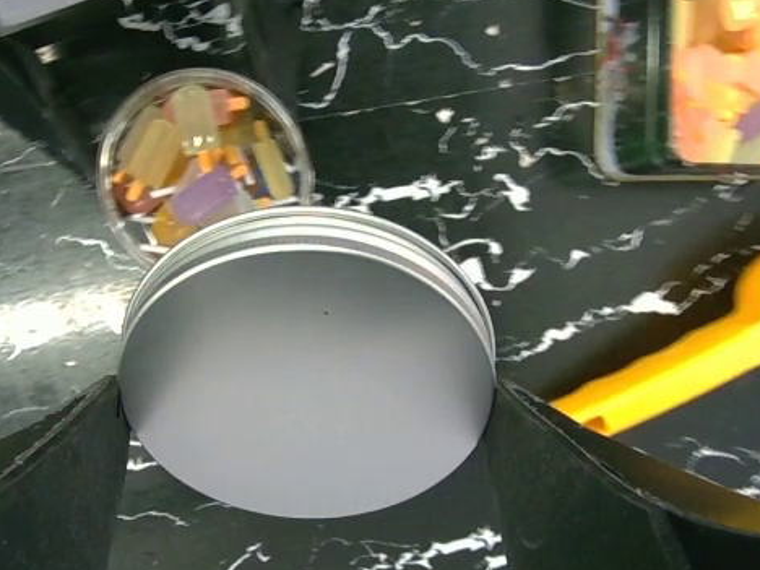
**How far should I advance the hand so its fingertips are level with the small round jar near (163, 194)? I need it in mm. Leave out the unit.**
125

**State the distance between the gripper fingertips and the round tin near (306, 375). I need it in mm. Leave out the unit.**
17

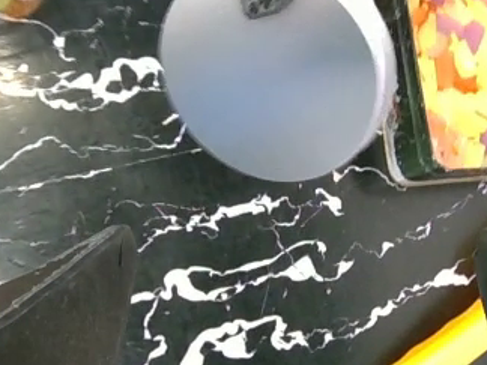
**How far should I advance the hand so its fingertips are level with the round silver lid near (283, 93)? I need it in mm. Leave out the unit.**
76

